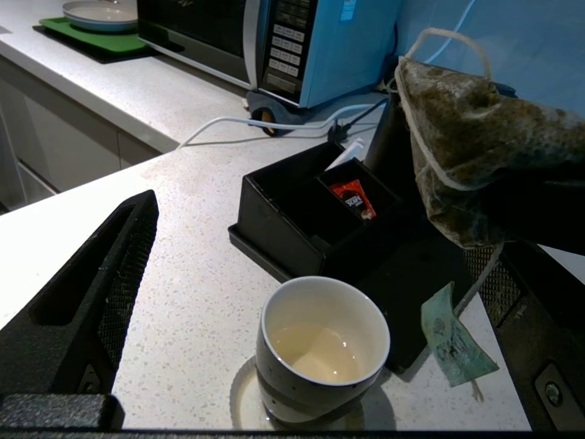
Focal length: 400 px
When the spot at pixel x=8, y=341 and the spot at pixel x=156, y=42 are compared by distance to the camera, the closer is the spot at pixel x=8, y=341.
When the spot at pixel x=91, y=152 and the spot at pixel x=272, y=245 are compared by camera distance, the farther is the spot at pixel x=91, y=152.
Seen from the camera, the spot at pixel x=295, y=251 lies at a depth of 40.3cm.
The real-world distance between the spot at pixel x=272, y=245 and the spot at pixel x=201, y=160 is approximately 24.6cm.
